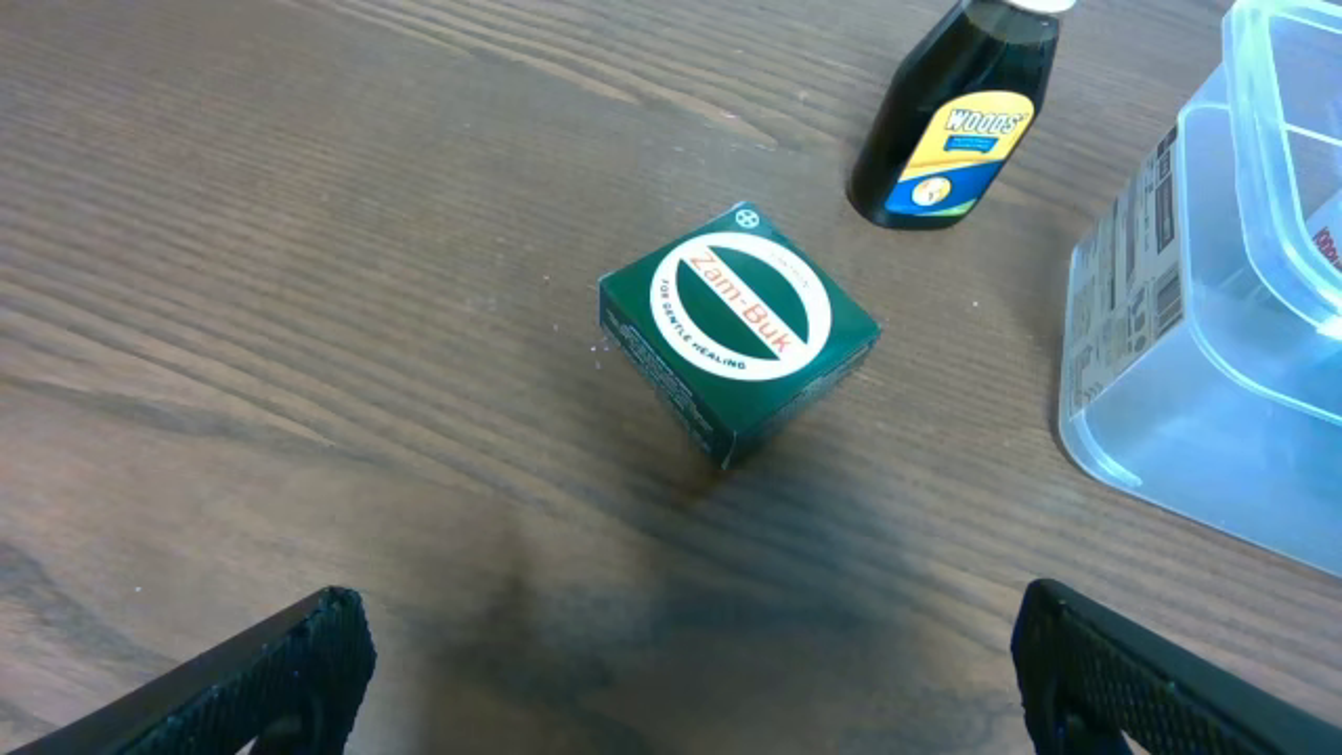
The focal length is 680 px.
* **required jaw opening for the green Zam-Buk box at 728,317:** 6.4 cm
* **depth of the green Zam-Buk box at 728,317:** 20.6 cm
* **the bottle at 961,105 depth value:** 22.2 cm
